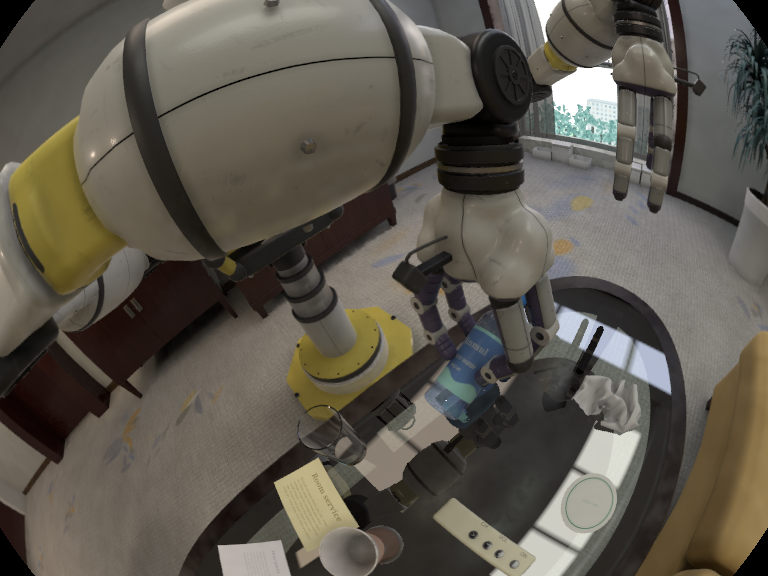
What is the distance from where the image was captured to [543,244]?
20.4 cm

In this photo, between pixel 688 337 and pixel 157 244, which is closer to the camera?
pixel 157 244

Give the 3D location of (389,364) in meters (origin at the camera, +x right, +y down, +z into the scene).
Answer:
(0.022, 0.305, 1.060)

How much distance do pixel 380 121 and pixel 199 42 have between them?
7.6 cm

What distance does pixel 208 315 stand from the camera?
1.771 metres

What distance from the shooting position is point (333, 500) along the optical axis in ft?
1.080

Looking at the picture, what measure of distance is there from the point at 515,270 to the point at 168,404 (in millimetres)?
1879

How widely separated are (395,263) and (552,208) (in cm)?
123.4

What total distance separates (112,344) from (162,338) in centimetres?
36.9

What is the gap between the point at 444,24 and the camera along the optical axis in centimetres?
201.5

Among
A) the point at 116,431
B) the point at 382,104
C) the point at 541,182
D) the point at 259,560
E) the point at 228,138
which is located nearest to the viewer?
the point at 228,138

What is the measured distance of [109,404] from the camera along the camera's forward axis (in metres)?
1.275

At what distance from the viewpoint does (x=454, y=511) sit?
27.2 cm

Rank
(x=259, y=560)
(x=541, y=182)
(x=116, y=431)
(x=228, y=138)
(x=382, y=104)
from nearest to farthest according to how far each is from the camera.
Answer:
(x=228, y=138) < (x=382, y=104) < (x=259, y=560) < (x=116, y=431) < (x=541, y=182)

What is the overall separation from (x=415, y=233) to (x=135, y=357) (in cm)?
207.4

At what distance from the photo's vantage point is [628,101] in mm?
206

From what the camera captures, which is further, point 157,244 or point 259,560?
point 259,560

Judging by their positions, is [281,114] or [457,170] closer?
[281,114]

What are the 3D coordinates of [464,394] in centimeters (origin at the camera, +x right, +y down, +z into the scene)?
(11.2, 14.8, 34.8)

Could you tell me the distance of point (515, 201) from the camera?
0.210m

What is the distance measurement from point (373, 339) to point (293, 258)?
0.450m

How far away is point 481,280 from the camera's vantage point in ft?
0.765

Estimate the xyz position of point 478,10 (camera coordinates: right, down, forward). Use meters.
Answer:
(0.978, -2.873, 1.644)
